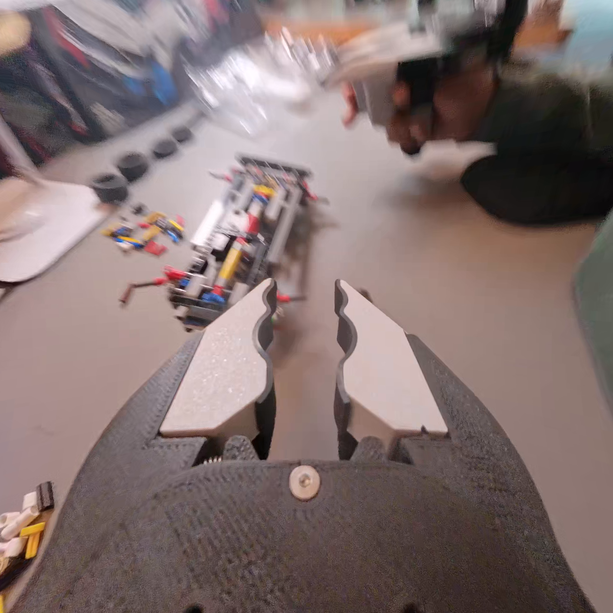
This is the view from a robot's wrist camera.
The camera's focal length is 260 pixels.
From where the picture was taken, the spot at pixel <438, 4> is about 12 inches away.
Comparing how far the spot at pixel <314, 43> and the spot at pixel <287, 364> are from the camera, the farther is the spot at pixel <314, 43>.
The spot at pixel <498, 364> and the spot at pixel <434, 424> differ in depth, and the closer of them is the spot at pixel <434, 424>.
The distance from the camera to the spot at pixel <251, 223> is 9 inches.
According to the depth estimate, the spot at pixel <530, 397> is 7 inches from the camera.
